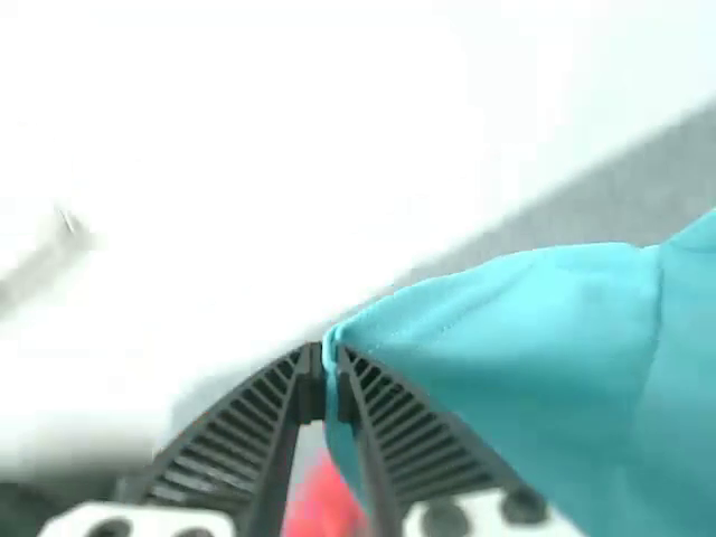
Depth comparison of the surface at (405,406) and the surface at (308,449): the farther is the surface at (308,449).
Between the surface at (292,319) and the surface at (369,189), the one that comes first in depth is the surface at (369,189).
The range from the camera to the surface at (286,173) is 49 centimeters.
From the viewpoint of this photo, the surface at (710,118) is 44 centimeters away.
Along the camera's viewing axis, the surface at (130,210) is 52 centimeters out.
